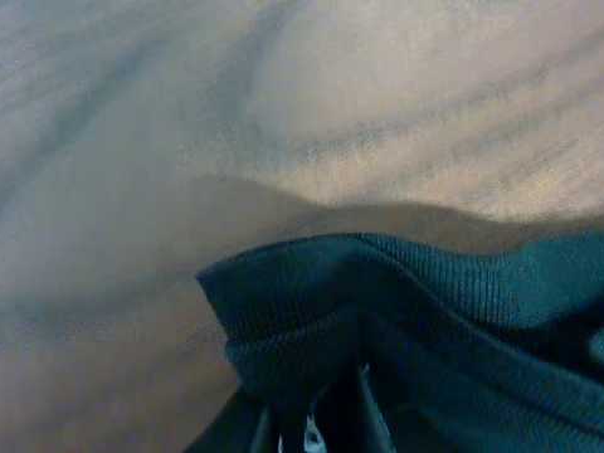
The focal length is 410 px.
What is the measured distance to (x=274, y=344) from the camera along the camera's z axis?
0.09 metres

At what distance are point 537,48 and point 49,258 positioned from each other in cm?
15.3

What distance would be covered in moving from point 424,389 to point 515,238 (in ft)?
0.15

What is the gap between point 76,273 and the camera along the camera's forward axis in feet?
0.36

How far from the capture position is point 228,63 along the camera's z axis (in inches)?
4.86

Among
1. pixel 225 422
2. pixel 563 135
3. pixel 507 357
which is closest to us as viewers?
pixel 225 422

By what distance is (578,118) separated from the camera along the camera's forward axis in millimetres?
115

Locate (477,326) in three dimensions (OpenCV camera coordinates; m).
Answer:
(0.043, 0.024, 0.097)

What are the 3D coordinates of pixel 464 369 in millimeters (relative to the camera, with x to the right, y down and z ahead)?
(39, 34, 95)

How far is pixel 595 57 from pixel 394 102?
0.213 feet

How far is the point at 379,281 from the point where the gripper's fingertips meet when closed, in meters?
0.03

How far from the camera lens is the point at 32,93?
0.12 m

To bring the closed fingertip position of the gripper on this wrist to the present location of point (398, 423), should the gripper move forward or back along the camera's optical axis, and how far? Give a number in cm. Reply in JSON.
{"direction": "back", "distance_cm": 3.4}

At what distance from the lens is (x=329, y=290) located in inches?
3.77

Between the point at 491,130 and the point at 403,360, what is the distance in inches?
2.74

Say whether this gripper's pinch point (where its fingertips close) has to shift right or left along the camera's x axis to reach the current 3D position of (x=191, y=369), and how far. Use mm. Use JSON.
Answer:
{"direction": "left", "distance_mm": 31}

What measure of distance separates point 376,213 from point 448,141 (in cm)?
3.0

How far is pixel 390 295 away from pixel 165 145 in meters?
0.07

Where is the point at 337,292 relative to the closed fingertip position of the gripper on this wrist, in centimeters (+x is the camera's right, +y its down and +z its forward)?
(0.5, -1.8, 0.2)

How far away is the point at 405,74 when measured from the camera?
4.75 inches

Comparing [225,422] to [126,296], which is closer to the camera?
[225,422]

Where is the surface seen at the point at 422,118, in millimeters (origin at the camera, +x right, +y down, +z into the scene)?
(35, -31, 117)

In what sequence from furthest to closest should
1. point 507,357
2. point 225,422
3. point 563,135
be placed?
1. point 563,135
2. point 507,357
3. point 225,422

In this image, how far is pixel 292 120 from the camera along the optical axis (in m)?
0.12

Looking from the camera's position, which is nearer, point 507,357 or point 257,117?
point 507,357

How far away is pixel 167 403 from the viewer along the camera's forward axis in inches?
3.96
